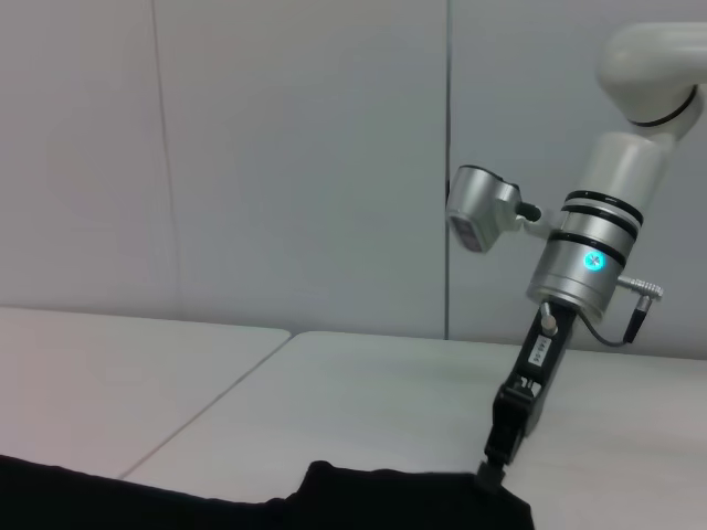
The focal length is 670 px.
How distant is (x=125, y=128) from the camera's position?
2.915 ft

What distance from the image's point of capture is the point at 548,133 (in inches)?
29.08

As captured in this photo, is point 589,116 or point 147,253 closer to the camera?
point 589,116

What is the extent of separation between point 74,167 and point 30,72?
13.5 centimetres

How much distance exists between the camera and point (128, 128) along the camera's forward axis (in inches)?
34.94

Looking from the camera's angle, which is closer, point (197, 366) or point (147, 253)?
point (197, 366)

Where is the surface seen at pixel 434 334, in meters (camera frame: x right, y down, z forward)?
(0.110, 0.081, 0.837)

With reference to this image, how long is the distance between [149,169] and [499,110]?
0.456 metres

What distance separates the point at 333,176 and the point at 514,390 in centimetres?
44.2

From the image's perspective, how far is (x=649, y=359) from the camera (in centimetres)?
75.0

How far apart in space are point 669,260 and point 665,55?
0.339 meters

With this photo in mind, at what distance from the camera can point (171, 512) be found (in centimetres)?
47.5

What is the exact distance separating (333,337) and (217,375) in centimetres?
17.6

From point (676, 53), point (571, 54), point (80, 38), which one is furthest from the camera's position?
point (80, 38)

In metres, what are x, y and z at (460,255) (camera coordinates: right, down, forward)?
(0.136, -0.016, 0.802)

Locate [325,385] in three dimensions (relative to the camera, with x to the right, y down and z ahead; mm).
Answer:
(-21, 121, 697)

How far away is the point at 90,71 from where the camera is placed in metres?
0.882

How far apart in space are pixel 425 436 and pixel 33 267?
66.9 centimetres

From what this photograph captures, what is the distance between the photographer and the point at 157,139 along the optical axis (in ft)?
2.886

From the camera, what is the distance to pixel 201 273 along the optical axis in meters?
0.910

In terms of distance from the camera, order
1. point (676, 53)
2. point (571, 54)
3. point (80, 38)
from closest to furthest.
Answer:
point (676, 53)
point (571, 54)
point (80, 38)

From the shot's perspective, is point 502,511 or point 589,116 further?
point 589,116

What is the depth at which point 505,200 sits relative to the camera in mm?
487
